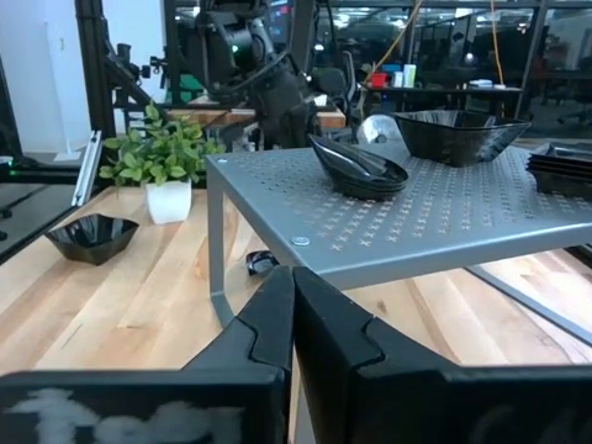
Between the spot at (230, 89) and the spot at (438, 93), the greater distance from the camera belongs to the spot at (438, 93).
The additional distance from the camera to the spot at (144, 30), beyond the spot at (517, 199), is 3.02 m.
Seen from the camera, the spot at (30, 146) lies at a depth of 4.02 m.
The image puts the spot at (47, 26) at a depth of 3.69 m.
The camera depth at the spot at (550, 105) is 4.68 m.
From the spot at (230, 89) to the spot at (144, 30) it is 3.37 m.
The 3D distance between the spot at (438, 93) and the spot at (47, 26) comes to 3.81 m.
